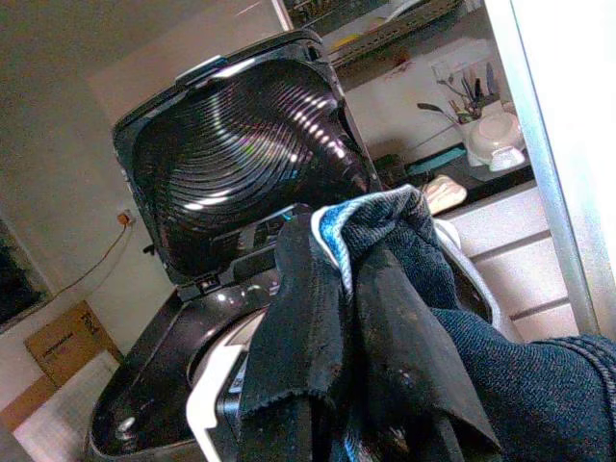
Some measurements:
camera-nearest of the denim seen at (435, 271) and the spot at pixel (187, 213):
The denim seen at (435, 271).
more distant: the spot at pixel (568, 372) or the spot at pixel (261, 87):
The spot at pixel (261, 87).
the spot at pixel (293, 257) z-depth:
8 cm.
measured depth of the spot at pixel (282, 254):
8 cm.
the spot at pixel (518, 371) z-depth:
10 cm.
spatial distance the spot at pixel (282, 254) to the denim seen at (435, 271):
6 cm.
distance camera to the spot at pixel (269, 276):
79 cm.
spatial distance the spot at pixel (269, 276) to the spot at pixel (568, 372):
71 cm.
